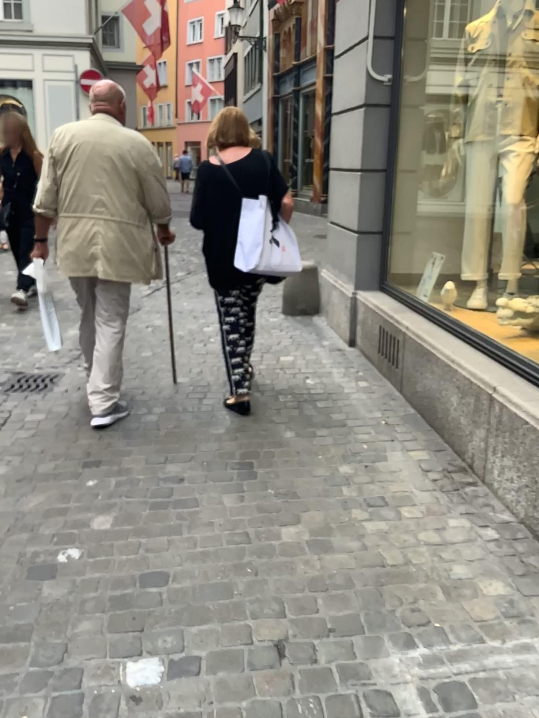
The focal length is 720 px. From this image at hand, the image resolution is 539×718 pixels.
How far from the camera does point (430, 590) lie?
2236 millimetres

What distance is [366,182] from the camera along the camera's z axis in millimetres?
4824

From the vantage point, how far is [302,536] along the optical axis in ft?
8.37

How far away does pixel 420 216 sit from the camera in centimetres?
475

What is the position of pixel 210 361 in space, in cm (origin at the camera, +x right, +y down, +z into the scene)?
(-37, 2, 460)

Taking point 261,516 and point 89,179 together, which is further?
point 89,179

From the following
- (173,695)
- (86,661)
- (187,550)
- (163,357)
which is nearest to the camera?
(173,695)

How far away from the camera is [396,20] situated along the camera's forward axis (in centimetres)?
442

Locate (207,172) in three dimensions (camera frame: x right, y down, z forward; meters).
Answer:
(-0.31, -0.95, 3.64)

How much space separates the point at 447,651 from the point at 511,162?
2642 mm

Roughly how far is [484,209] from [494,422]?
5.60 ft

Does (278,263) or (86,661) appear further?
(278,263)

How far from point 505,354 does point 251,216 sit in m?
1.37

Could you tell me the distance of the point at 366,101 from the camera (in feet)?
15.4

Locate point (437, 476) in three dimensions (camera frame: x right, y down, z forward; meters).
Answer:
(0.69, 0.48, 3.00)

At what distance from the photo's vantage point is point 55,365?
15.2 ft

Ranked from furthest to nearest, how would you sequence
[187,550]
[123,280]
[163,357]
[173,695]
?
[163,357] → [123,280] → [187,550] → [173,695]

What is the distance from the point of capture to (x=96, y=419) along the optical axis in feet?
11.5

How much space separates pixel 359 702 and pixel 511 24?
11.2ft

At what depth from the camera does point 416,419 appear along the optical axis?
3.63 m

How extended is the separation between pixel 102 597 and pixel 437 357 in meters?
1.90

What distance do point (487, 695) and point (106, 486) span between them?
1676 millimetres

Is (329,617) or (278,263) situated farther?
(278,263)
